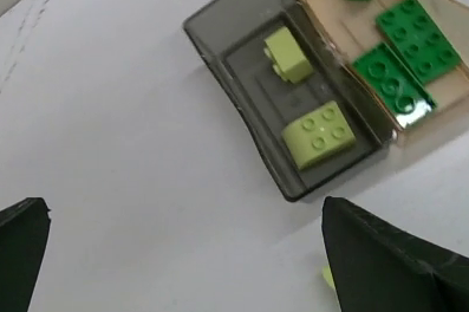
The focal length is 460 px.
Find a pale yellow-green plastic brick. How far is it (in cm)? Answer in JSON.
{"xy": [318, 135], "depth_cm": 34.0}
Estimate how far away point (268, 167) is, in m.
0.309
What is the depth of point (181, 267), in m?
0.382
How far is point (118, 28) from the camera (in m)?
0.451
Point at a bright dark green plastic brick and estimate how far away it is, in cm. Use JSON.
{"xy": [417, 40], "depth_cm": 33.5}
